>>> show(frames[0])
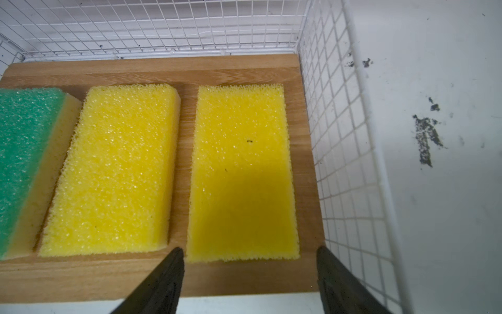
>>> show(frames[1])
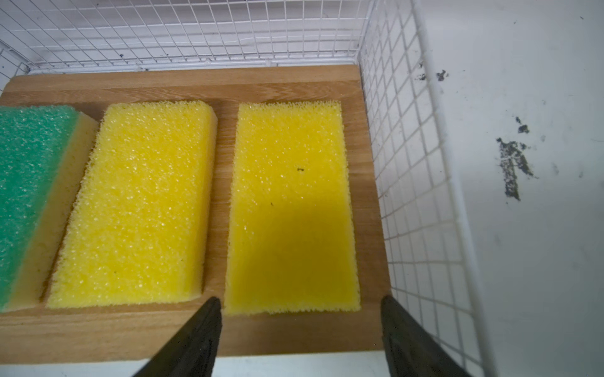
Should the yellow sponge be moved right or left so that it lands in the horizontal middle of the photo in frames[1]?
right
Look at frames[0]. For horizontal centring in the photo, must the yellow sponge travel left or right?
right
